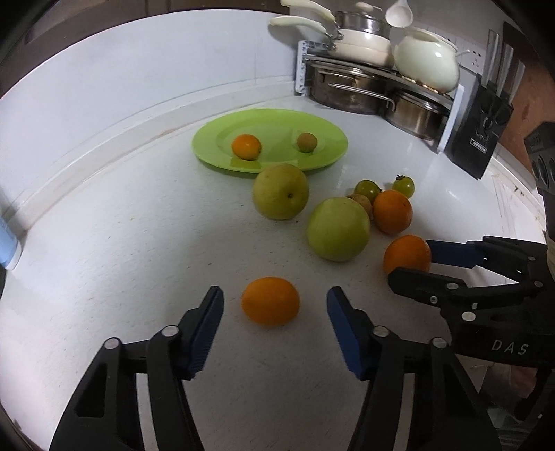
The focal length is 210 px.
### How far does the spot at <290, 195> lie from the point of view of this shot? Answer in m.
0.172 meters

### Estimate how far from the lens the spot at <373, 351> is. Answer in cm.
6.6 centimeters

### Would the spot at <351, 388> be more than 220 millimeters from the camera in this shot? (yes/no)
No

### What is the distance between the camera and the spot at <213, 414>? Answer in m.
0.093 meters

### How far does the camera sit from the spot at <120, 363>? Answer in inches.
2.0 inches

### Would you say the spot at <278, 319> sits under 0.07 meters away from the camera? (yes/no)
No

